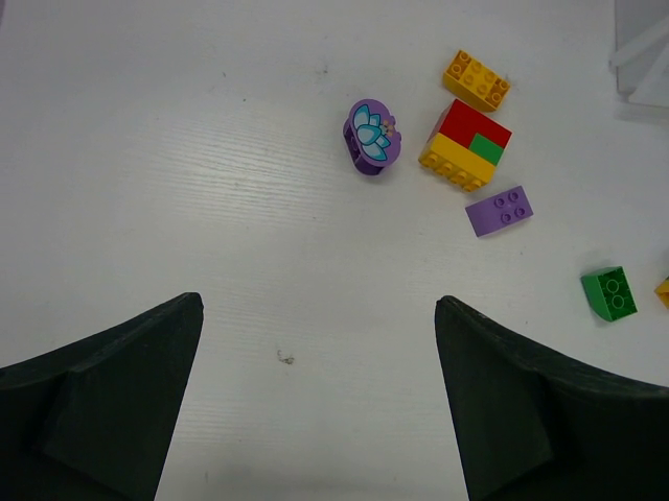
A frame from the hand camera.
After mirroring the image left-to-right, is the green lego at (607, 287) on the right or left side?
left
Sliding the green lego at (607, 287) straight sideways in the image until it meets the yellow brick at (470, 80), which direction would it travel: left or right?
left
